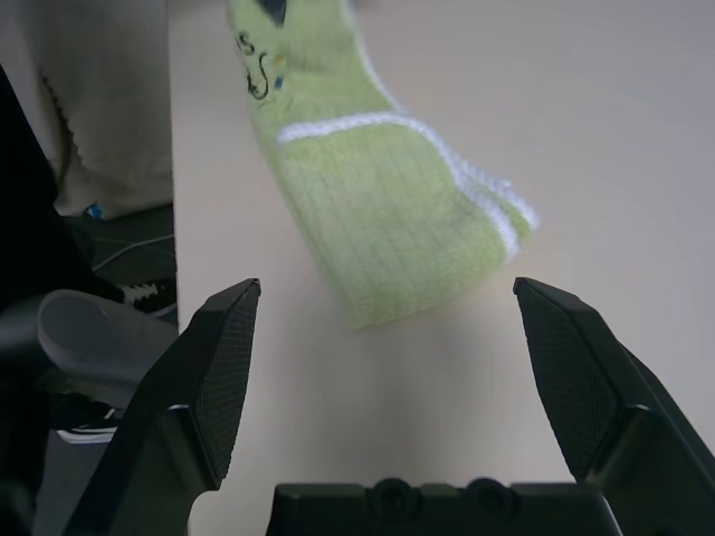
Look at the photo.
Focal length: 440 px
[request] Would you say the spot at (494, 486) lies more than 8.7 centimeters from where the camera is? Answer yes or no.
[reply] No.
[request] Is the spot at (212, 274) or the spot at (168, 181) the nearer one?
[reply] The spot at (212, 274).
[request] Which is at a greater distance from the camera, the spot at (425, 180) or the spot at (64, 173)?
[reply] The spot at (64, 173).
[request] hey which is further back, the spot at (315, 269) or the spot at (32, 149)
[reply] The spot at (32, 149).
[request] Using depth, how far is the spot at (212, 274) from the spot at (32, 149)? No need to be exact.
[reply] 60 centimeters.
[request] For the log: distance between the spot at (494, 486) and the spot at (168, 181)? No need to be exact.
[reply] 128 centimeters.
